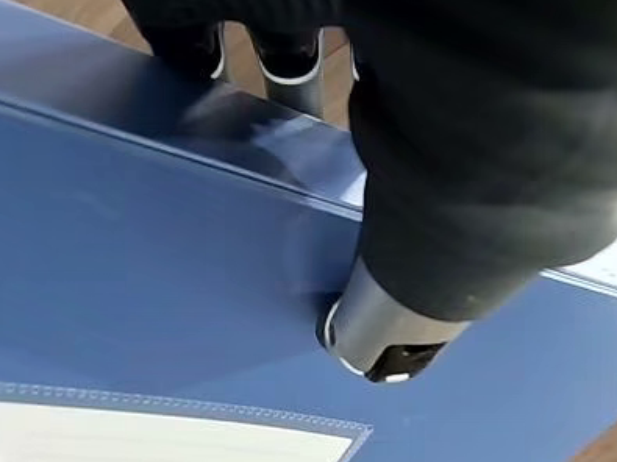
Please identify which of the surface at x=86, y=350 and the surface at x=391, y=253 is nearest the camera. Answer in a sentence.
The surface at x=391, y=253 sits closer.

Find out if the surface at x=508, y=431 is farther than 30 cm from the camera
No.

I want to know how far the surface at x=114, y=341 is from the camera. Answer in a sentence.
The camera is 11.9 cm from the surface at x=114, y=341.

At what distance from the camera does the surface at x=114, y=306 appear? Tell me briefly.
Maybe 11.3 cm.

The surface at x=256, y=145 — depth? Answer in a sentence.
I'd say 10.7 cm.

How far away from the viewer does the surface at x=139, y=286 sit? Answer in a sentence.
That's 11.0 cm.

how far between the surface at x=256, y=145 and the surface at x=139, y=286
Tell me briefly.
Roughly 4.0 cm in a straight line.

